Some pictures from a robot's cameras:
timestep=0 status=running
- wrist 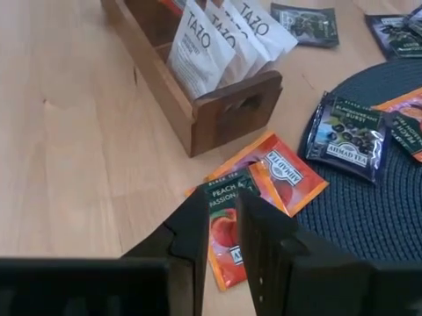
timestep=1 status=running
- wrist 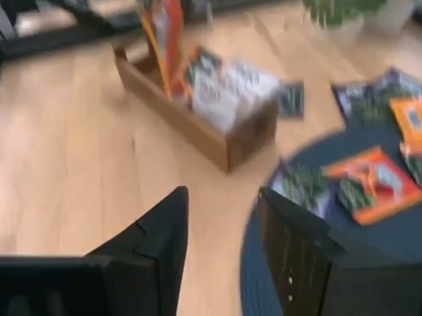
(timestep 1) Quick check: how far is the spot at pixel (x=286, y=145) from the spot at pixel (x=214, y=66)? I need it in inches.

approx 5.0 inches

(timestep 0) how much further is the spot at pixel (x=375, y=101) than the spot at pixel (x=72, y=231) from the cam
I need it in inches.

2.9 inches behind.

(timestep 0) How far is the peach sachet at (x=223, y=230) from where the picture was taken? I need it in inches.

I'd estimate 8.2 inches.

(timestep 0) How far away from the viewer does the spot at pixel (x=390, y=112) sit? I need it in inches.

It's 10.6 inches away.

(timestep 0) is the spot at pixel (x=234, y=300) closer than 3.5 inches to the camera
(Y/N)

N

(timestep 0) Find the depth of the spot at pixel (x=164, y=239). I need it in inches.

It's 2.6 inches away.

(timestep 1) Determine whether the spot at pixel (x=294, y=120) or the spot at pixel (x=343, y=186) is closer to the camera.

That's the spot at pixel (x=343, y=186).

